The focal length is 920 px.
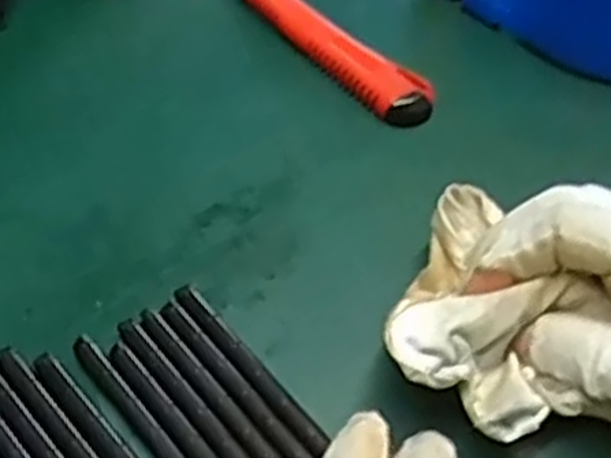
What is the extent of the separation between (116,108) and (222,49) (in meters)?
0.06

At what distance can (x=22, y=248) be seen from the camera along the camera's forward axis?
34.6 cm

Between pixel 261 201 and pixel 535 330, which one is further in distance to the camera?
pixel 261 201

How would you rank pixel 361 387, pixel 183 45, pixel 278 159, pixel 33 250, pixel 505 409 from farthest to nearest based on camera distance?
1. pixel 183 45
2. pixel 278 159
3. pixel 33 250
4. pixel 361 387
5. pixel 505 409

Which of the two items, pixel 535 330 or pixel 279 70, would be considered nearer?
pixel 535 330

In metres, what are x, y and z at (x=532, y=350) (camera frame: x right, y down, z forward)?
(0.072, 0.039, 0.292)

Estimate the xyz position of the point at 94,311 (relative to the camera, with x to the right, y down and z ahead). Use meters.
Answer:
(-0.075, 0.029, 0.326)

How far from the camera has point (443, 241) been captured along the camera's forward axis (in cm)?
33.4

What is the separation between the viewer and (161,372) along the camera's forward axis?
1.006ft

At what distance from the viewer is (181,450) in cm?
29.0

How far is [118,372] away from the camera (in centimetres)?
30.7

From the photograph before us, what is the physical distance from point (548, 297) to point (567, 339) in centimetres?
1.6

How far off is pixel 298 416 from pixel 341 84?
16.7cm

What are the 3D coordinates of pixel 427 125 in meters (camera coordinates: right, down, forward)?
(0.052, -0.045, 0.401)

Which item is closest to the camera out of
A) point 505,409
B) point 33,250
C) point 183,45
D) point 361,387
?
point 505,409

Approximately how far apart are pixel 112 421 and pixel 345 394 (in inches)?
3.01

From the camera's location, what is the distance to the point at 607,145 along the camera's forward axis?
41.4cm

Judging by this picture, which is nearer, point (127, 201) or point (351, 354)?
point (351, 354)

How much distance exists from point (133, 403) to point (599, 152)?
23.6 centimetres

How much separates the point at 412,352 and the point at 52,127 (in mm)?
197

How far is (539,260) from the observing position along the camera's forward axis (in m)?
0.29

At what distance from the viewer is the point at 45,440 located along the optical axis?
11.42 inches

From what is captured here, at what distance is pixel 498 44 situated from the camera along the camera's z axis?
440mm
